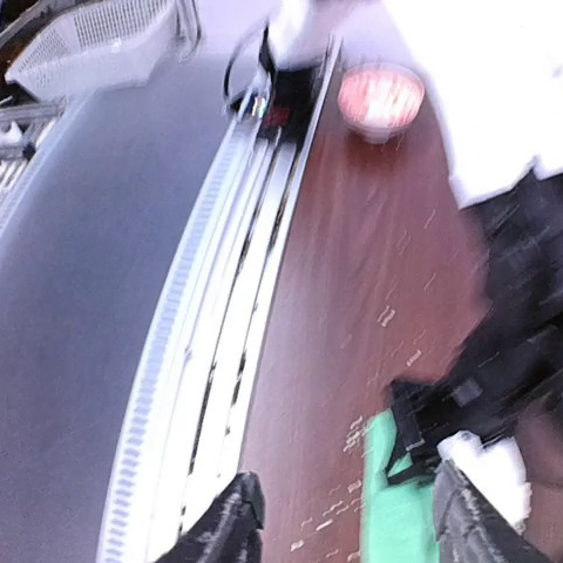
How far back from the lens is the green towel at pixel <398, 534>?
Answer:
The green towel at pixel <398, 534> sits about 0.271 m away.
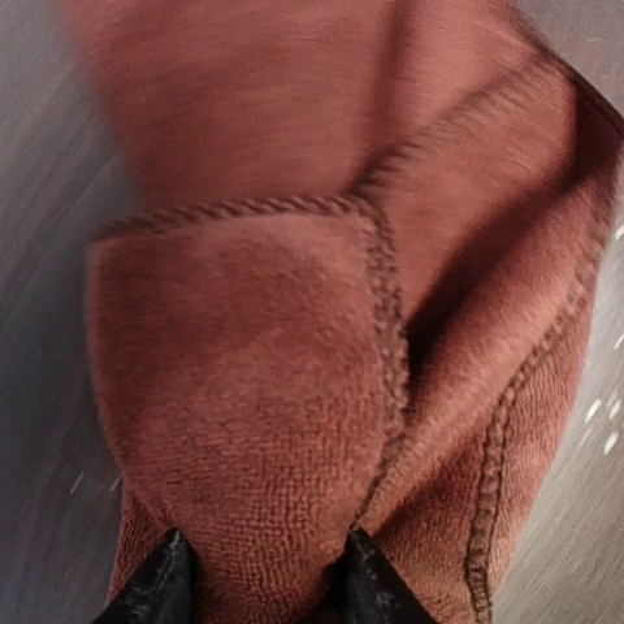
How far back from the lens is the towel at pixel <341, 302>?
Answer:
The towel at pixel <341, 302> sits about 0.095 m away.
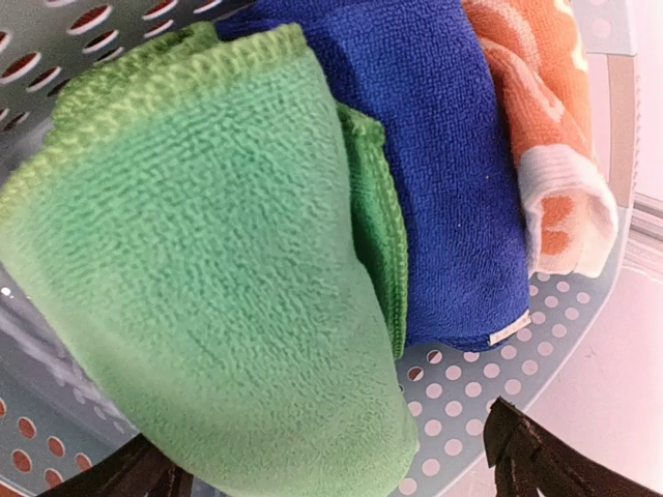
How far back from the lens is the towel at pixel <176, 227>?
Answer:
The towel at pixel <176, 227> sits about 0.051 m away.
